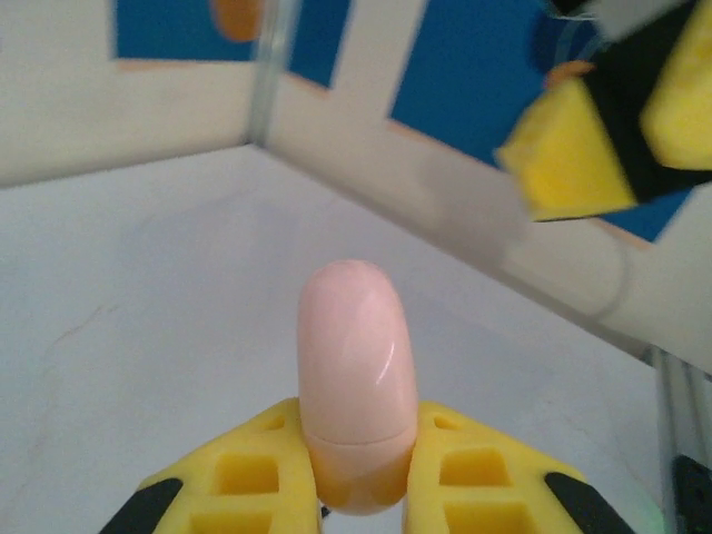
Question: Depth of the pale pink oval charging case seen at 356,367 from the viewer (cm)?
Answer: 6.8

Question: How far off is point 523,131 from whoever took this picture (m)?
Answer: 0.179

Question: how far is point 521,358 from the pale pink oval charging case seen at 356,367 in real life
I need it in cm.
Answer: 46.9

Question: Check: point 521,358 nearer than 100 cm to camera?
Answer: yep

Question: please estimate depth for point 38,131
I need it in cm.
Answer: 50.4

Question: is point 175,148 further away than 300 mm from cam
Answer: yep

